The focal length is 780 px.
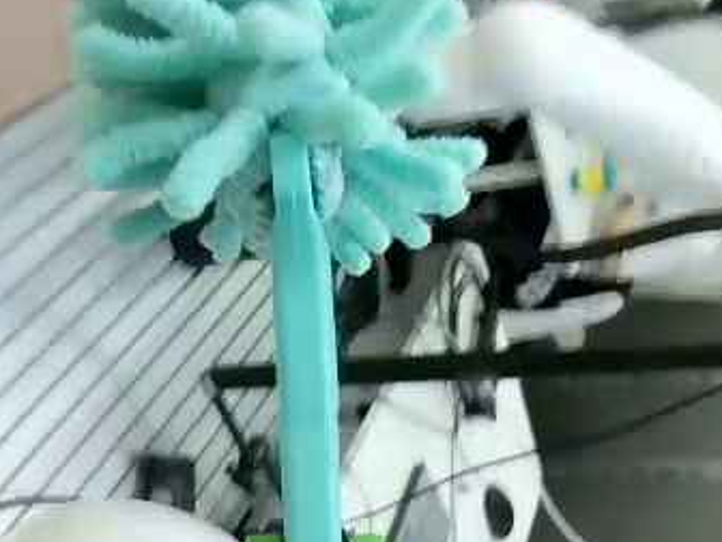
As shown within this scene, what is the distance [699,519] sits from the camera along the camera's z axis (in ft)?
9.172

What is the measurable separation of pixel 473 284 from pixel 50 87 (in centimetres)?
86.2

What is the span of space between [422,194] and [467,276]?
1083 mm

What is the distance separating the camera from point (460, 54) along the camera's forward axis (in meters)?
0.815

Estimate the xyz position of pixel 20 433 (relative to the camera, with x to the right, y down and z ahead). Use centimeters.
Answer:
(-28.3, 13.1, 59.4)

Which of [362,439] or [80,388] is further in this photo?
[362,439]

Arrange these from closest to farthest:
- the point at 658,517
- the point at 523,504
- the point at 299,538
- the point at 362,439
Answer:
the point at 299,538 < the point at 362,439 < the point at 523,504 < the point at 658,517

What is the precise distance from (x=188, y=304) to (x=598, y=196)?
1782mm

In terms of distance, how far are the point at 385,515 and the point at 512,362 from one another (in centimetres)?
45.4

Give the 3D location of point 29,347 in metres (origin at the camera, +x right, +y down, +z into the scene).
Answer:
(-0.281, 0.060, 0.615)

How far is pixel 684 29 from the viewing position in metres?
3.447

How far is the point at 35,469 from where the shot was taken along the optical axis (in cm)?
60.3

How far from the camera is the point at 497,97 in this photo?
2.535 ft

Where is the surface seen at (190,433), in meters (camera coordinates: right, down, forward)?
(-0.177, 0.167, 0.783)

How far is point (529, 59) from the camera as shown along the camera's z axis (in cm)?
73.2

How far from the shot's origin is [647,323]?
4083mm

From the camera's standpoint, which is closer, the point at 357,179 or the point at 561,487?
the point at 357,179

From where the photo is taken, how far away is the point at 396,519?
944mm

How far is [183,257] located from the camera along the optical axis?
2.612 ft

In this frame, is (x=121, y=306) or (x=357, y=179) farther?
(x=121, y=306)

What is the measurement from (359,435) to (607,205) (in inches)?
65.75

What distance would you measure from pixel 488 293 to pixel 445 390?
25.0cm

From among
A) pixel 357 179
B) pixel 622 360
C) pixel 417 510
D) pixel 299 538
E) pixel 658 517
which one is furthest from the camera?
pixel 658 517
